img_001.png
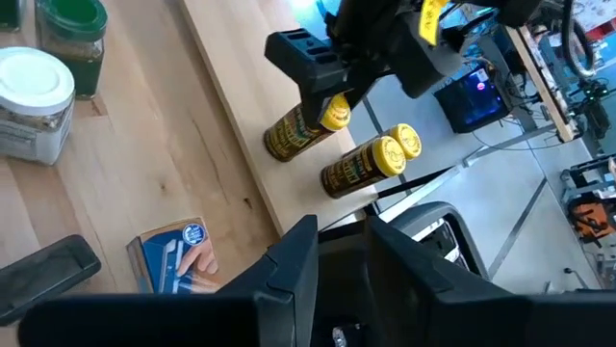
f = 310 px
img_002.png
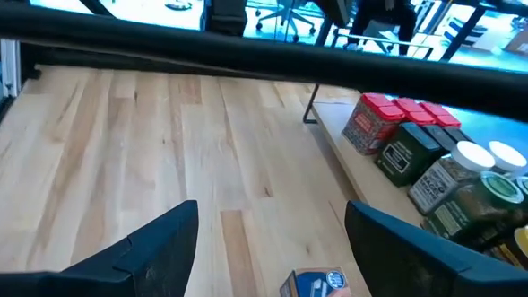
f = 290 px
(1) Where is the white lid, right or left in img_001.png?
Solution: left
